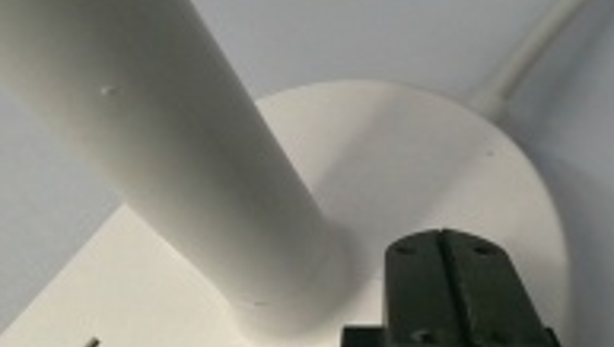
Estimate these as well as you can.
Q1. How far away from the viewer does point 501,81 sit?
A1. I'd estimate 16.6 centimetres.

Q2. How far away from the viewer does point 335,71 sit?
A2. I'd estimate 20.0 centimetres.

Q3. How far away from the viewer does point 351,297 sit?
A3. I'd estimate 12.5 centimetres.

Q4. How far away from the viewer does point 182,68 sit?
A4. I'd estimate 7.8 centimetres.

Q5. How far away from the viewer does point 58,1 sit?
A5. I'd estimate 6.6 centimetres.

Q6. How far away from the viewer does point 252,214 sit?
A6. I'd estimate 9.8 centimetres.

